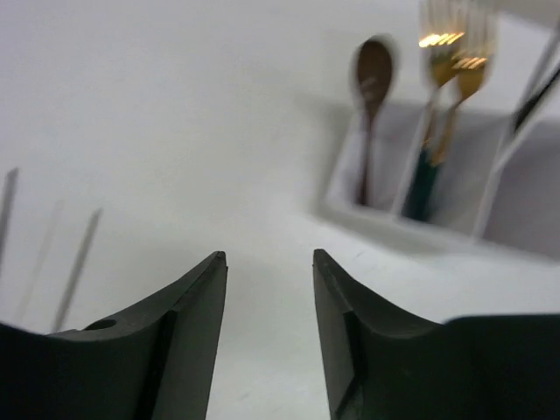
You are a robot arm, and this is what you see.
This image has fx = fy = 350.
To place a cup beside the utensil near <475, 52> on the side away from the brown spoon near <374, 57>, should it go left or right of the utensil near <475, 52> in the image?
right
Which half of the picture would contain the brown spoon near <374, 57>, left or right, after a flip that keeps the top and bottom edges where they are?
left
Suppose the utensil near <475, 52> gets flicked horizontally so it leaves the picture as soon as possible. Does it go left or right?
right
